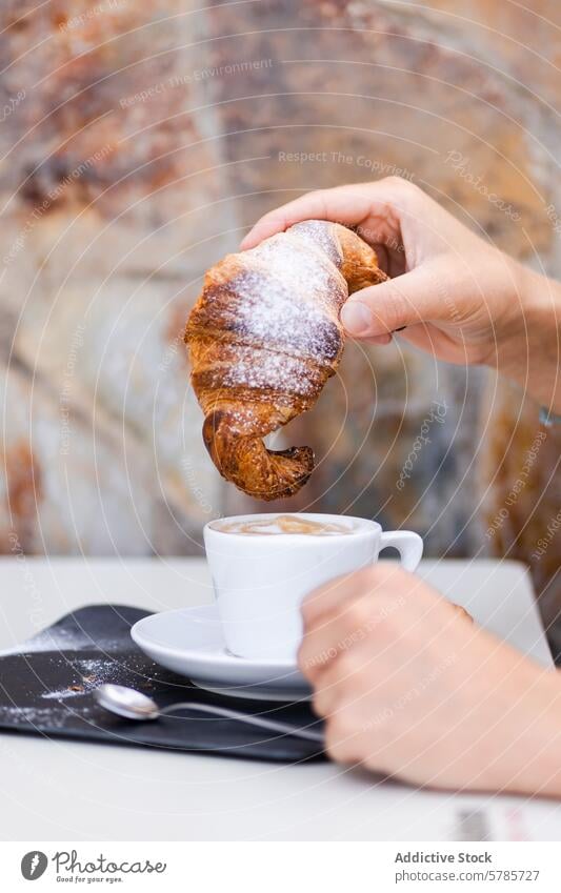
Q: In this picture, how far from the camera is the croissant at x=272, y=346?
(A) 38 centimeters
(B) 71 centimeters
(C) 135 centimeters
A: B
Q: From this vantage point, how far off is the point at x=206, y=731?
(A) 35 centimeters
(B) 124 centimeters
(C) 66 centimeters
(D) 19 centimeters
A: C
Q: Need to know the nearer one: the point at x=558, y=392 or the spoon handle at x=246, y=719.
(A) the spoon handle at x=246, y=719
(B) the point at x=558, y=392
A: A
